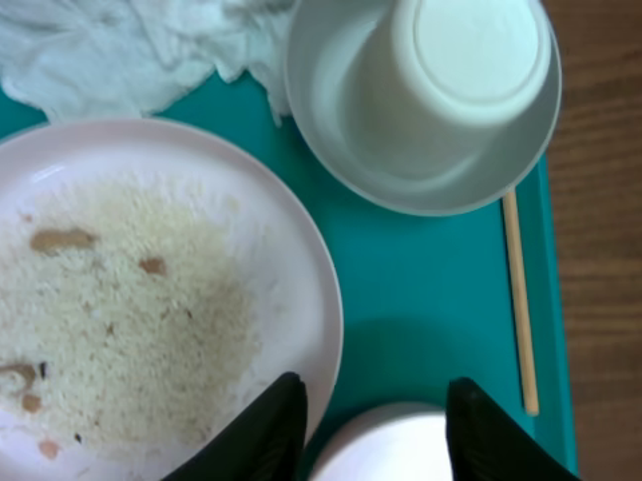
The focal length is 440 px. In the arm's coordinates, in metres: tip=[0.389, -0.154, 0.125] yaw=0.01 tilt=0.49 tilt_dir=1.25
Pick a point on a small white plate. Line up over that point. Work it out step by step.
Small white plate: at (60, 154)
Spot straight below the gripper: (336, 317)
Gap right in the picture ≈ -0.118 m
Gap up in the picture ≈ 0.070 m
Picture right, in the arm's axes = (cos(yaw), sin(yaw)) = (cos(0.01), sin(0.01)) = (1.000, 0.010)
Picture up, in the arm's axes = (-sin(yaw), cos(yaw)) = (-0.010, 1.000)
Move = gap right · picture right + gap up · picture up = -0.118 · (1.000, 0.010) + 0.070 · (-0.010, 1.000) = (-0.119, 0.069) m
New position = tip + move = (0.389, -0.154) + (-0.119, 0.069) = (0.270, -0.085) m
Distance to move = √((-0.119)² + 0.069²) = 0.138 m
Lined up before moving (within 0.02 m)? 0.138 ≥ 0.02, so no
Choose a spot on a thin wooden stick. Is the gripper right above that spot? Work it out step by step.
Thin wooden stick: at (530, 406)
Spot straight below the gripper: (336, 317)
Gap right in the picture ≈ 0.108 m
Gap up in the picture ≈ -0.054 m
Picture right, in the arm's axes = (cos(yaw), sin(yaw)) = (cos(0.01), sin(0.01)) = (1.000, 0.010)
Picture up, in the arm's axes = (-sin(yaw), cos(yaw)) = (-0.010, 1.000)
Move = gap right · picture right + gap up · picture up = 0.108 · (1.000, 0.010) + (-0.054) · (-0.010, 1.000) = (0.109, -0.053) m
New position = tip + move = (0.389, -0.154) + (0.109, -0.053) = (0.498, -0.207) m
Distance to move = √(0.109² + (-0.053)²) = 0.121 m
Lined up (within 0.02 m)? 0.121 ≥ 0.02, so no
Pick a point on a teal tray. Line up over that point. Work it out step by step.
Teal tray: at (420, 266)
Spot straight below the gripper: (336, 317)
Gap right in the picture ≈ 0.045 m
Gap up in the picture ≈ 0.023 m
Picture right, in the arm's axes = (cos(yaw), sin(yaw)) = (cos(0.01), sin(0.01)) = (1.000, 0.010)
Picture up, in the arm's axes = (-sin(yaw), cos(yaw)) = (-0.010, 1.000)
Move = gap right · picture right + gap up · picture up = 0.045 · (1.000, 0.010) + 0.023 · (-0.010, 1.000) = (0.045, 0.023) m
New position = tip + move = (0.389, -0.154) + (0.045, 0.023) = (0.434, -0.131) m
Distance to move = √(0.045² + 0.023²) = 0.051 m
Lined up before moving (within 0.02 m)? 0.051 ≥ 0.02, so no
